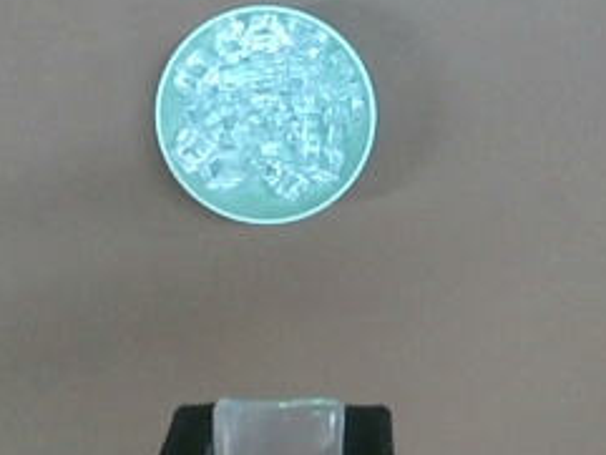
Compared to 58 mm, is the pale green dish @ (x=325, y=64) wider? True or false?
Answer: True
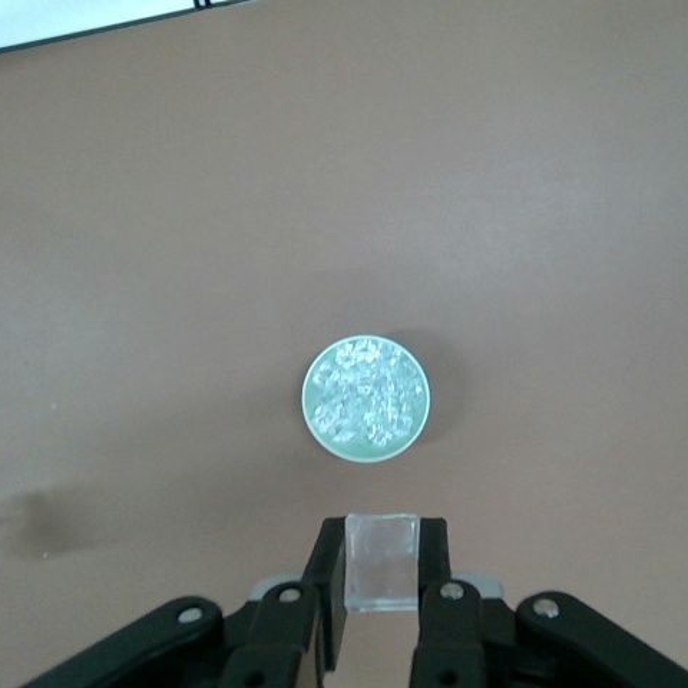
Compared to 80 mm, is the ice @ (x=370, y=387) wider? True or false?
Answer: True
